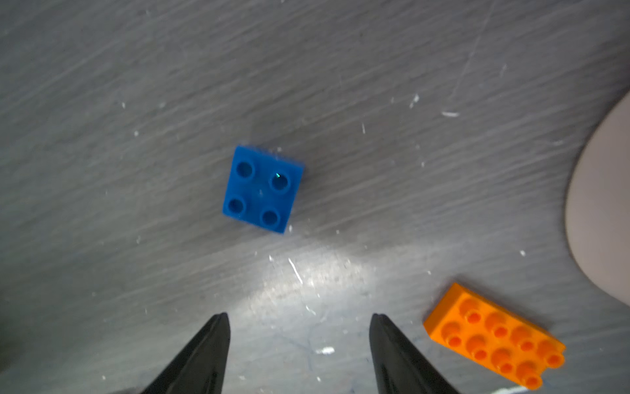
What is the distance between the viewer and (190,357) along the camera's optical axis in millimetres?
66

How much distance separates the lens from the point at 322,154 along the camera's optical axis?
0.11 m

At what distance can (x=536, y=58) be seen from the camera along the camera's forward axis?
97mm

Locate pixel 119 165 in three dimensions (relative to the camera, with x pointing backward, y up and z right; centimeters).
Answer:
(-11.9, 1.7, -10.9)

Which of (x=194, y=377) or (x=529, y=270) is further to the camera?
(x=529, y=270)

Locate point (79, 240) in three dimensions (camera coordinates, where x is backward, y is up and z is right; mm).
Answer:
(-133, -25, -148)

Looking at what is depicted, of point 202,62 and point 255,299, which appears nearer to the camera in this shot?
point 202,62

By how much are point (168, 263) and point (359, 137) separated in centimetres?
13.1

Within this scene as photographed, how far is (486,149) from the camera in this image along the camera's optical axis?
106 mm

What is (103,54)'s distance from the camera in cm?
10.6

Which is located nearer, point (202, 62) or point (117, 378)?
point (202, 62)

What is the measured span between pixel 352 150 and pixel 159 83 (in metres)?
0.10

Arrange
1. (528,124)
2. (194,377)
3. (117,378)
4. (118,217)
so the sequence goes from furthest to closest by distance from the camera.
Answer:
(117,378), (118,217), (528,124), (194,377)

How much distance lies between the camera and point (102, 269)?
0.14m

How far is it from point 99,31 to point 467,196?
196 mm

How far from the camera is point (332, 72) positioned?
102 mm

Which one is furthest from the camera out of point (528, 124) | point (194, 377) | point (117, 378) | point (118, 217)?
point (117, 378)

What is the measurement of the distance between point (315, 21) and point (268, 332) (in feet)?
0.53

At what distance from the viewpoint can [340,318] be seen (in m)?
0.13

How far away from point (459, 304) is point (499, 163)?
0.07 metres

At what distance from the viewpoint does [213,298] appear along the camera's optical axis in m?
0.14

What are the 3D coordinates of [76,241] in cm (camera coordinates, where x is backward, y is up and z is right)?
(-13.3, -2.6, -15.0)

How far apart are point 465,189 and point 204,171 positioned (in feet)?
0.44
